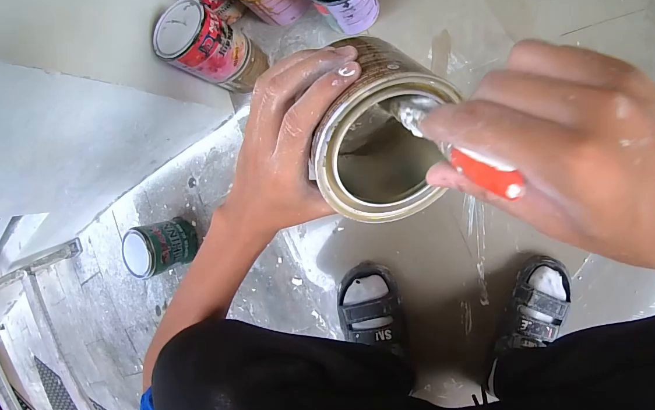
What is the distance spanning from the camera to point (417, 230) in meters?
0.587

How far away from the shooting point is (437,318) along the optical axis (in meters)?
0.596

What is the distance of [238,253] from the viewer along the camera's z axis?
27.6 cm

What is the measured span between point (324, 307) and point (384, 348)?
0.164 m

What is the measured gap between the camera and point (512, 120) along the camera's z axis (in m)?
0.102

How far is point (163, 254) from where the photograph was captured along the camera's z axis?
63.4 cm

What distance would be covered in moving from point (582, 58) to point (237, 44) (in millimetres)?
530

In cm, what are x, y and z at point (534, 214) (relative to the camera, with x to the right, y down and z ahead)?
(7.9, 0.4, 12.2)

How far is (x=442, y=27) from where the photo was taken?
55.6 centimetres

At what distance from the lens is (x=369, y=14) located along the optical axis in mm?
547

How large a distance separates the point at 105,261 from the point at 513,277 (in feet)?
3.357

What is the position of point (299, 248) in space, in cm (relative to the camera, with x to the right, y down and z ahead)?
(-5.2, 7.9, 65.6)

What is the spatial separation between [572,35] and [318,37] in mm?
471

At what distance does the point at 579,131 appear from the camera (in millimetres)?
86

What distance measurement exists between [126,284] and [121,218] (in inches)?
6.89

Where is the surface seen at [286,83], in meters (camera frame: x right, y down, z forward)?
(-0.024, -0.065, 0.187)

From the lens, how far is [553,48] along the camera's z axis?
4.04 inches
